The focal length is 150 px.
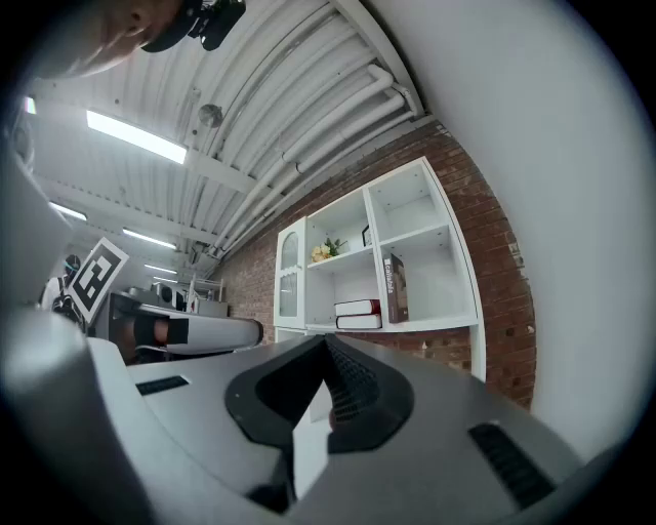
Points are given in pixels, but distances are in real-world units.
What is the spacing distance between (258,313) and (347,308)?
144.5 centimetres

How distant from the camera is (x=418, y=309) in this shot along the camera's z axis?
629mm

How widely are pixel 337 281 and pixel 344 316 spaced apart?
0.39 m

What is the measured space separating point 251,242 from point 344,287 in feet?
6.54

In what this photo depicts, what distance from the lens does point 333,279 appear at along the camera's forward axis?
0.97m

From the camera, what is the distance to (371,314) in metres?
0.51

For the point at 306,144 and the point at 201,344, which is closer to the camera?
the point at 201,344

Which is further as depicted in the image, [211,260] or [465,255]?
[211,260]

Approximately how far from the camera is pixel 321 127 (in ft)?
2.95

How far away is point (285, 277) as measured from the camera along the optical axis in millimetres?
916

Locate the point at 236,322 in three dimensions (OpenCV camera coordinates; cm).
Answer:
(-6.8, 4.6, 10.0)

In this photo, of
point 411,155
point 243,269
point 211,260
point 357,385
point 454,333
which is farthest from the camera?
point 211,260

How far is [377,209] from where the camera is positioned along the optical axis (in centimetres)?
70.0

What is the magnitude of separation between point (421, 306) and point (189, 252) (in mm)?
5227

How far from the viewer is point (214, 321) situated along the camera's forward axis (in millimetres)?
91

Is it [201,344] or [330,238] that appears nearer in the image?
[201,344]

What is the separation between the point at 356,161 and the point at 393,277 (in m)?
1.19

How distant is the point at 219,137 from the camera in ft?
3.79

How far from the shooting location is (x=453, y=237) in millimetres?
412

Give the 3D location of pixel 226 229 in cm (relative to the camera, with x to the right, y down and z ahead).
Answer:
(-155.7, -46.6, 206.8)

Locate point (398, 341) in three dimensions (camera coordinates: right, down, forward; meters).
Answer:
(0.355, 0.421, 0.703)

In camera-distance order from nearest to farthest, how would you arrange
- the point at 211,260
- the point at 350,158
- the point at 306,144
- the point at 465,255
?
the point at 465,255, the point at 306,144, the point at 350,158, the point at 211,260

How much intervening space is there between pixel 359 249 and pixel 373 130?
1022mm
